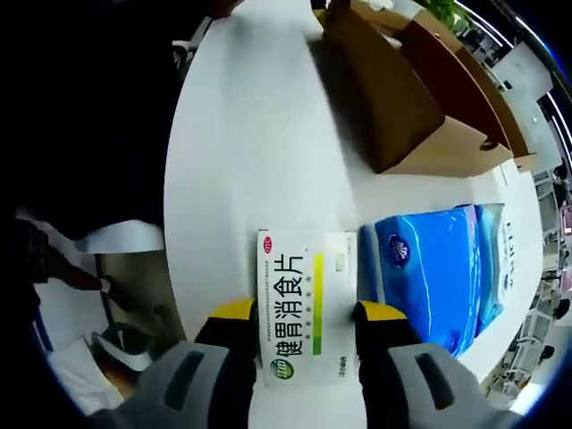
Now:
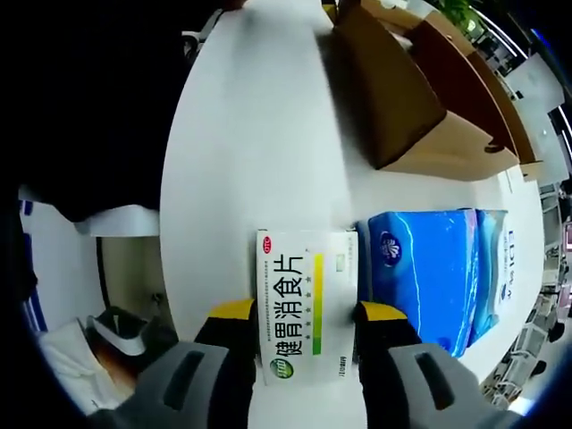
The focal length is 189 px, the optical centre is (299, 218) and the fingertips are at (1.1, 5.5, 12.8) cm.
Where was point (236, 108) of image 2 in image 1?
[234, 116]
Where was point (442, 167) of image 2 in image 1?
[440, 166]
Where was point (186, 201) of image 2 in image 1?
[187, 204]
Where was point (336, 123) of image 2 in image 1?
[334, 128]
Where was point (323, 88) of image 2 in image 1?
[319, 93]
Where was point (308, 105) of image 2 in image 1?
[306, 110]
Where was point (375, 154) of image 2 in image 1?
[376, 158]
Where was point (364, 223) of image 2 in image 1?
[370, 227]
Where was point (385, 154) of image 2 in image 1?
[386, 158]
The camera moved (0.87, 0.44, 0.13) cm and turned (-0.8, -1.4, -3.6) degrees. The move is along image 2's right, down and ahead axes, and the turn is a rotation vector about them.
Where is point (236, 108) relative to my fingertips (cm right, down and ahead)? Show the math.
In image 1: (234, 116)
Lens distortion: too large to triangulate
Depth by eye: about 15.6 cm
Right of the camera: about -6.2 cm
Down from the camera: about -10.9 cm
Offset = (right, down, depth) - fingertips = (-6.2, -10.9, 15.6) - (1.1, 5.5, 12.8) = (-7.3, -16.4, 2.8) cm
Between the fingers? no
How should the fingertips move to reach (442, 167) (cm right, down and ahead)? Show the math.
In image 1: (440, 166)
Lens distortion: too large to triangulate
Depth by eye: about 13.8 cm
Right of the camera: about 13.9 cm
Down from the camera: about -5.0 cm
Offset = (right, down, depth) - fingertips = (13.9, -5.0, 13.8) - (1.1, 5.5, 12.8) = (12.8, -10.5, 1.0) cm
Between the fingers? no
